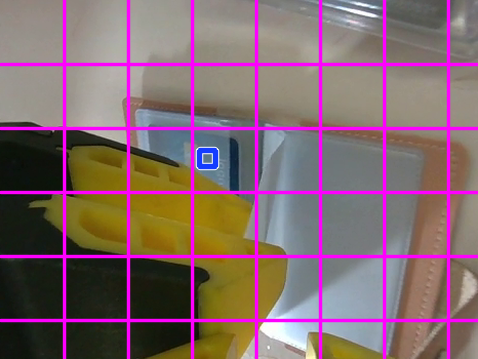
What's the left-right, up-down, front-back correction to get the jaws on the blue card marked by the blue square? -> Left by 2.7 centimetres, up by 1.4 centimetres and forward by 9.4 centimetres
